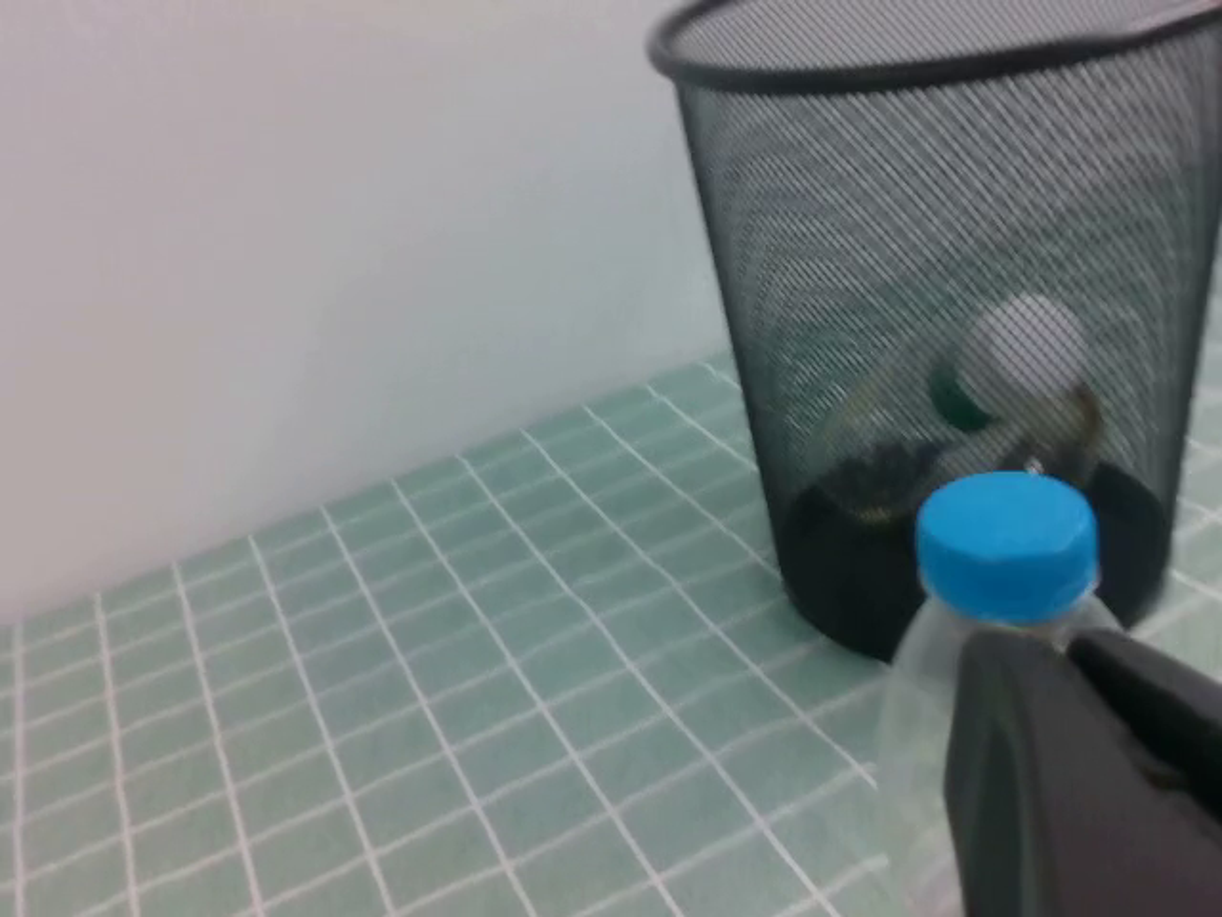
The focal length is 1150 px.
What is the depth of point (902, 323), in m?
0.415
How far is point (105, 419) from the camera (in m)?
0.682
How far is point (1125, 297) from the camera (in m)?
0.399
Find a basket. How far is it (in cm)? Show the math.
Pixel: (955, 287)
Edge pixels: (730, 330), (1201, 330)
Apparent size = 1201 - 730 = 471 px
Actual size ≈ 17.3 cm
Distance from the camera = focal length × actual size / apparent size = 1150 × 17.3 / 471 = 42.2 cm
